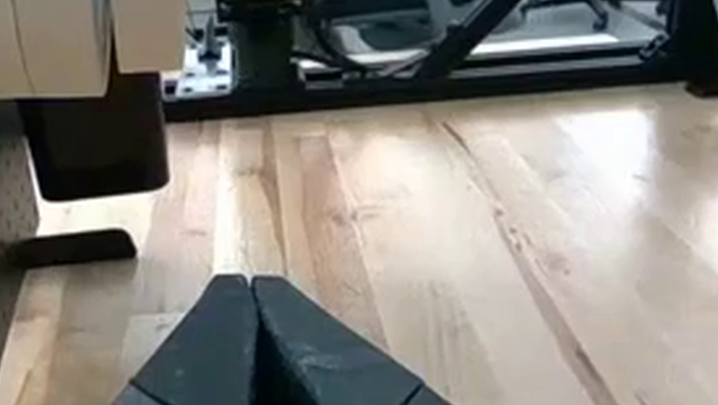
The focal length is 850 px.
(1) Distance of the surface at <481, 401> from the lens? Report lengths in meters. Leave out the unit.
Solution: 0.387
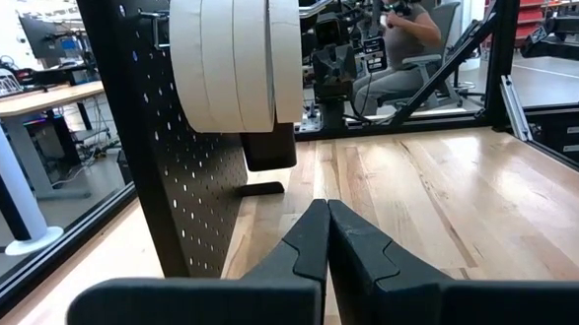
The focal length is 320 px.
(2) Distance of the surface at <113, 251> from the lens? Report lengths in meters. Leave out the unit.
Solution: 0.430
